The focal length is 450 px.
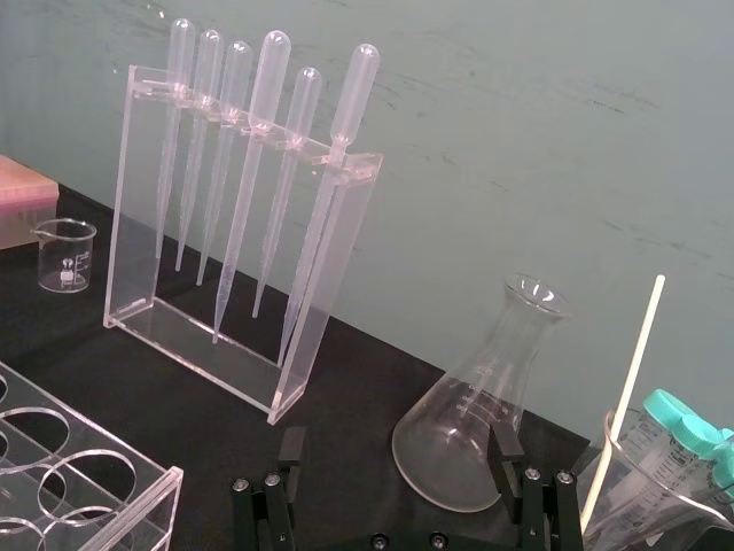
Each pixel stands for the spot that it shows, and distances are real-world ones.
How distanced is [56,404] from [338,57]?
0.584 m

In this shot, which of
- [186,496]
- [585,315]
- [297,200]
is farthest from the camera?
[297,200]

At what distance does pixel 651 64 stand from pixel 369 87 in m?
0.442

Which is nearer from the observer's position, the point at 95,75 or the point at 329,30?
the point at 329,30

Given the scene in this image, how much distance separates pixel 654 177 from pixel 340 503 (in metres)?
0.517

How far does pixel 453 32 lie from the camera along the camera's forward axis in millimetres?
575

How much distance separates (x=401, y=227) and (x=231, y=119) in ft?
1.413

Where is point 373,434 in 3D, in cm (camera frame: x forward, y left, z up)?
(33.2, -0.1, -11.1)

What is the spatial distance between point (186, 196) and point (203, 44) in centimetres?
9.6

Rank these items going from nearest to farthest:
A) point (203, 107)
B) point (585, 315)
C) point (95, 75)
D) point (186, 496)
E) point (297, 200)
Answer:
1. point (186, 496)
2. point (203, 107)
3. point (585, 315)
4. point (297, 200)
5. point (95, 75)

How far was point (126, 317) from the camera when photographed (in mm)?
345

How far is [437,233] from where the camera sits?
25.82 inches

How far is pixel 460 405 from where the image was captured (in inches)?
11.03

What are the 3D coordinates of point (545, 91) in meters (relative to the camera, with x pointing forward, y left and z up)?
(0.556, -0.215, 0.237)

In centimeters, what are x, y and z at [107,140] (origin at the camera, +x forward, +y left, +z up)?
(81.8, 48.3, 26.0)

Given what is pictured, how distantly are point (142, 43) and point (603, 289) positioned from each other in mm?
801

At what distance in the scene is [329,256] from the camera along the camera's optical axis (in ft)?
0.881

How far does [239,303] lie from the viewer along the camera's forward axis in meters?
0.425

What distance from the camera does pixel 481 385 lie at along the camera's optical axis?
27.4cm

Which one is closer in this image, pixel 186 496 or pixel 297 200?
pixel 186 496

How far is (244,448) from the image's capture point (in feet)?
0.933

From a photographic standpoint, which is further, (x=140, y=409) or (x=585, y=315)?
(x=585, y=315)

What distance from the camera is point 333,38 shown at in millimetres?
628
